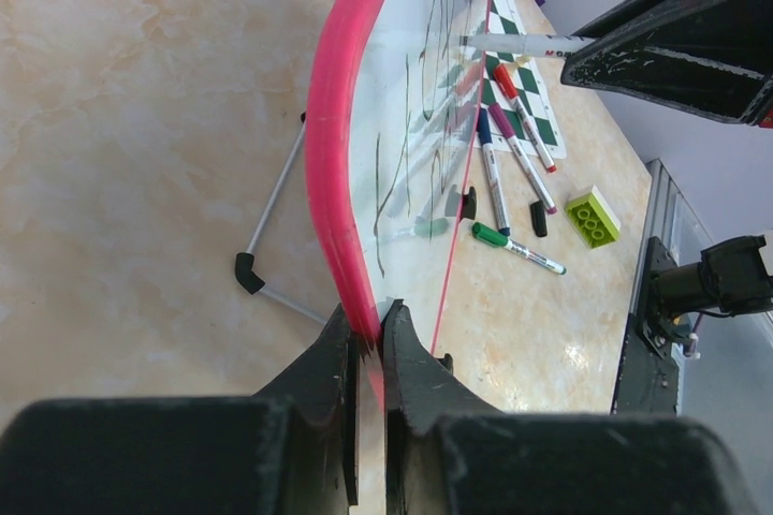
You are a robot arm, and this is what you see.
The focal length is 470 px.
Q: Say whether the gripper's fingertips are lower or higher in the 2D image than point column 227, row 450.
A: In the 2D image, the gripper's fingertips appear higher than point column 227, row 450.
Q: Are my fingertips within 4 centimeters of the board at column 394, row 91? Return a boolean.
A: false
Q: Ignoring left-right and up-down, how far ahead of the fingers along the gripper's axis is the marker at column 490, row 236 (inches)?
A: Roughly 8.5 inches.
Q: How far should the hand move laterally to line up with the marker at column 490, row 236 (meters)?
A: 0.113 meters right or so.
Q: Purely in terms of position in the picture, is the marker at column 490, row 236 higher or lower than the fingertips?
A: The marker at column 490, row 236 is higher in the picture.
